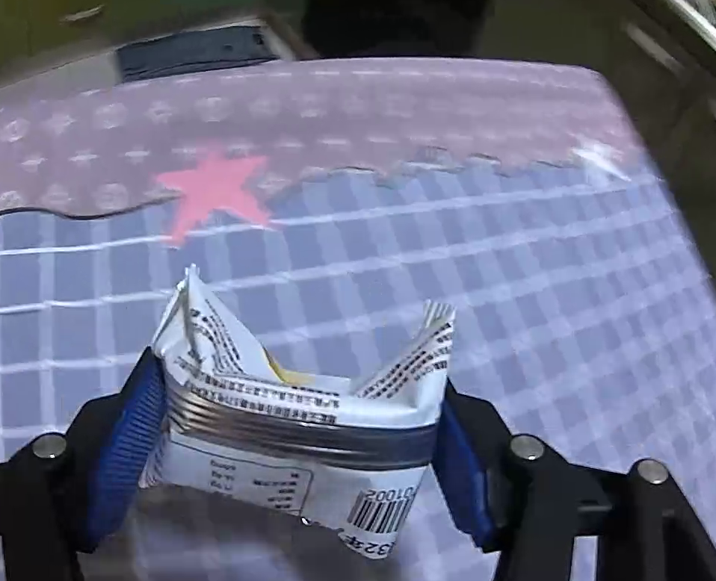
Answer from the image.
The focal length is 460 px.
the white snack wrapper at [291, 411] z distance from camera	9.0 centimetres
the point at [279, 181] or the point at [309, 425] in front	the point at [309, 425]
camera depth of the checked tablecloth at [552, 291]	23.1 centimetres
distance camera to the point at [482, 27]	78.0 centimetres
the point at [279, 181] to the white snack wrapper at [291, 411] straight line	15.3 centimetres
